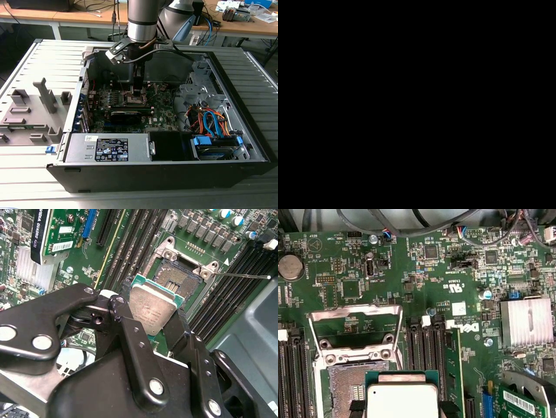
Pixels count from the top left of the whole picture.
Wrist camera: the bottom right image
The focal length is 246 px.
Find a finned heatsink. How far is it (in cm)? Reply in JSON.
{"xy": [525, 321], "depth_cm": 22.2}
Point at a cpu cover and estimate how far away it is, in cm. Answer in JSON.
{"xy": [356, 313], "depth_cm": 21.1}
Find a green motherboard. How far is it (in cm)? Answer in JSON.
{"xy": [371, 277], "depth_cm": 21.4}
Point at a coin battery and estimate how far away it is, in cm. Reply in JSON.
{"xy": [290, 267], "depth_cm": 20.1}
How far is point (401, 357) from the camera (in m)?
0.215
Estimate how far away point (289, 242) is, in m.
0.207
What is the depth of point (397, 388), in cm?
13.3
